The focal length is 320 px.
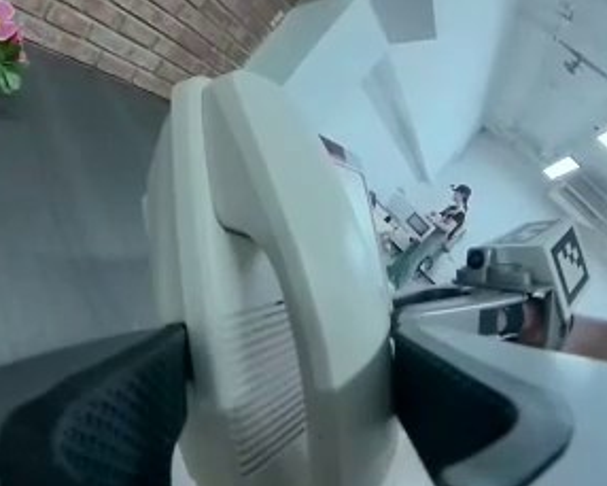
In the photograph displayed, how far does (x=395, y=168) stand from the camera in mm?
3611

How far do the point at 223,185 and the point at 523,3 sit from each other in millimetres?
3328

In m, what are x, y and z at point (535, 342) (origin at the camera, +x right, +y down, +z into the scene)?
(0.200, 0.095, 0.253)

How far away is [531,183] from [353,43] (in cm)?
516.4

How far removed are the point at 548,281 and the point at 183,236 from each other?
0.28m

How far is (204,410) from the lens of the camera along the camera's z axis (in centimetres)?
11.1

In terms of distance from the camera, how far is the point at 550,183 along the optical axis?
15.114 feet

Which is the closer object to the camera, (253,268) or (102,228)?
(253,268)

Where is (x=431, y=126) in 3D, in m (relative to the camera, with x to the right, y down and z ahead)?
(1.203, -1.037, 2.723)

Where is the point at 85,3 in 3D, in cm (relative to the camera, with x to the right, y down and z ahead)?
(-51.3, -53.6, 51.5)

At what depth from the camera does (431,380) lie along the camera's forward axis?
95mm

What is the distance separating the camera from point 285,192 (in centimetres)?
10.0

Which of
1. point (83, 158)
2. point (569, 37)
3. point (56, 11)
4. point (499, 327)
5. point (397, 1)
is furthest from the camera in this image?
point (569, 37)

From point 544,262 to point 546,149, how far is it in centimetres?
549.8

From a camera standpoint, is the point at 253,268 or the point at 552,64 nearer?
the point at 253,268

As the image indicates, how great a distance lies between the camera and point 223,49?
90.4 cm

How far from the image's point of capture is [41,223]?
0.30m

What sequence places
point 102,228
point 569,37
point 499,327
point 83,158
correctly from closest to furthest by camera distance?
point 499,327 → point 102,228 → point 83,158 → point 569,37

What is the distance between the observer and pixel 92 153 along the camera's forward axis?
0.45 m

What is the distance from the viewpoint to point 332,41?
94.4cm

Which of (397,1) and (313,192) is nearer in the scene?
(313,192)

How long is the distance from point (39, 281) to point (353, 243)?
0.32 metres

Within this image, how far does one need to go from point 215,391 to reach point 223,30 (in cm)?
104.4
